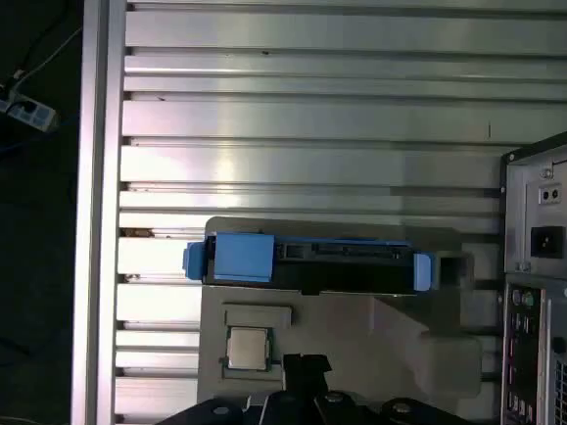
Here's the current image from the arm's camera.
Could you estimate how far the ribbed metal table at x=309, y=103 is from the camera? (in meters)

0.345

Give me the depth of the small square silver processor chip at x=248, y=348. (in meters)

0.312

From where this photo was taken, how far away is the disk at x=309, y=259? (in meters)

0.180

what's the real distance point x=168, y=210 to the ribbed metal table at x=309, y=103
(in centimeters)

15.5

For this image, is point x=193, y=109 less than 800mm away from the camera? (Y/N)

Y

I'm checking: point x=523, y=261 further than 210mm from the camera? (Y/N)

Y

